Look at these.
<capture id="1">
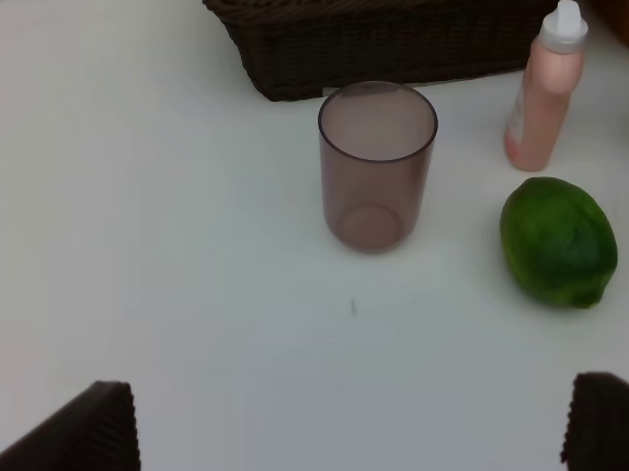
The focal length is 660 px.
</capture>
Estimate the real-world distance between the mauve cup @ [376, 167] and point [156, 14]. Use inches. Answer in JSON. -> {"result_in": 14.5}
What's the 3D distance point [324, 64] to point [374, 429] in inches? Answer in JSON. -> {"result_in": 11.3}
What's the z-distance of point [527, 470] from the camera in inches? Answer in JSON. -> {"result_in": 14.5}
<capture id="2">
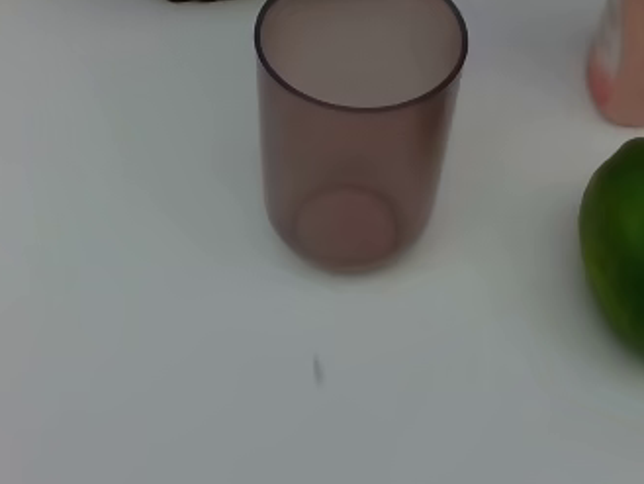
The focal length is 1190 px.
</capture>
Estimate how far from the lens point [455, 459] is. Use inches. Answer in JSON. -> {"result_in": 16.4}
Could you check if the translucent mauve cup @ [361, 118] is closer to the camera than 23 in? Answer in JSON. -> {"result": true}
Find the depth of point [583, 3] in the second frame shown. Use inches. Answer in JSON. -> {"result_in": 22.5}
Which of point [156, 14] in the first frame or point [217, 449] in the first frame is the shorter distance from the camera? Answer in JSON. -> {"result": "point [217, 449] in the first frame"}
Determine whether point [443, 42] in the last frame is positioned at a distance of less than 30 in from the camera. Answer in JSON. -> {"result": true}
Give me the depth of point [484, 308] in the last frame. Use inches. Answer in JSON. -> {"result_in": 18.0}
